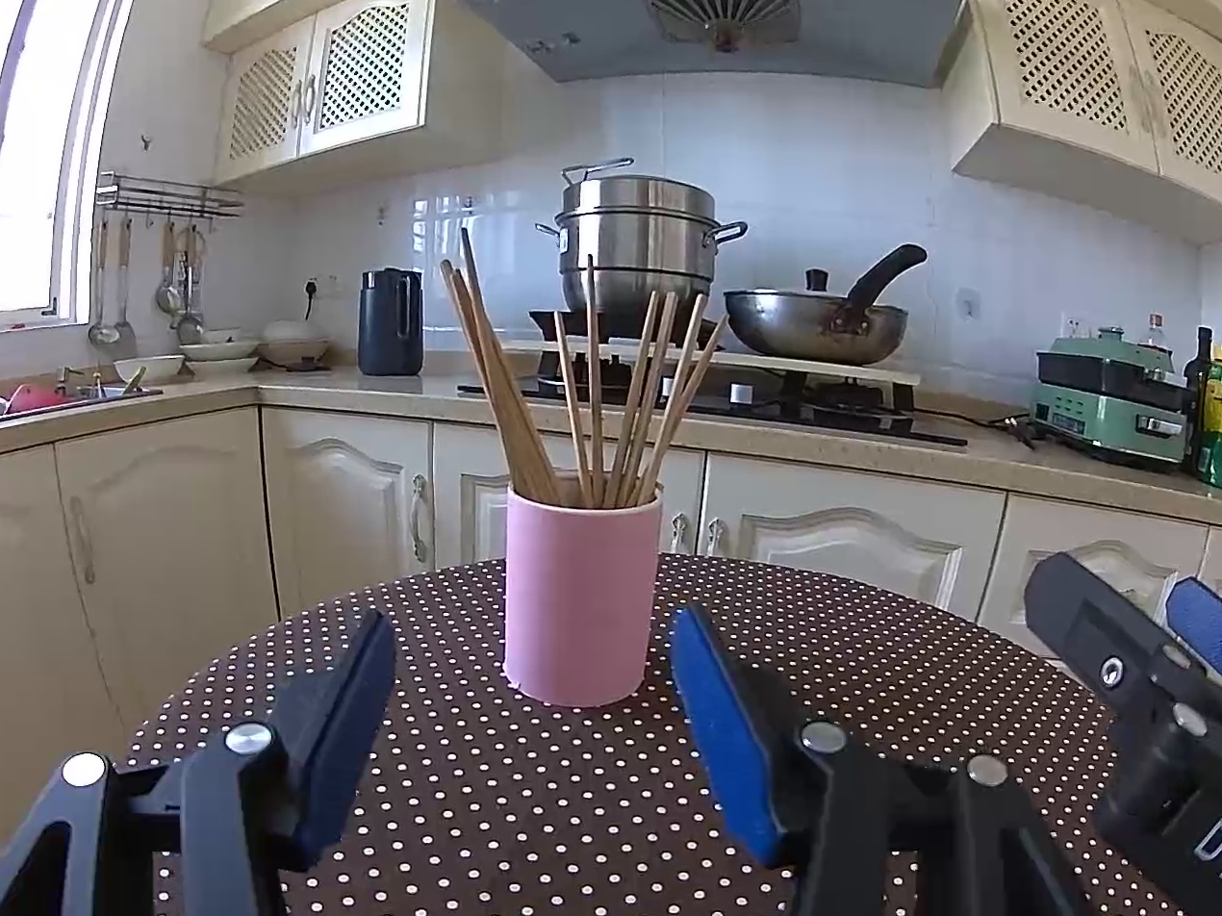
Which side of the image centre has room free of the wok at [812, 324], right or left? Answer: Left
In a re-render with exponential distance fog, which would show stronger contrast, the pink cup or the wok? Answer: The pink cup
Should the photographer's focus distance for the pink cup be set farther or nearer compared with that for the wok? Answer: Nearer
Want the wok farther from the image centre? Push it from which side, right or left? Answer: Left
